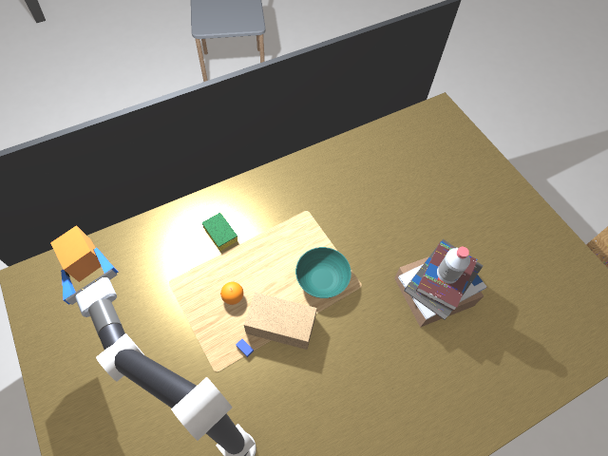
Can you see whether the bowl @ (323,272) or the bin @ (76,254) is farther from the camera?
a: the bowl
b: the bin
a
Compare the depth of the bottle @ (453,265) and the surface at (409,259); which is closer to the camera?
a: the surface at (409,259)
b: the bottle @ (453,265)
b
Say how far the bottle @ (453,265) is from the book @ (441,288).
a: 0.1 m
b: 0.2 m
a
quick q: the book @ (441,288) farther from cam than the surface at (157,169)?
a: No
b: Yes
a
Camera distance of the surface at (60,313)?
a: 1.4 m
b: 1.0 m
a
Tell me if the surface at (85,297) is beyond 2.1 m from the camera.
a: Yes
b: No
b
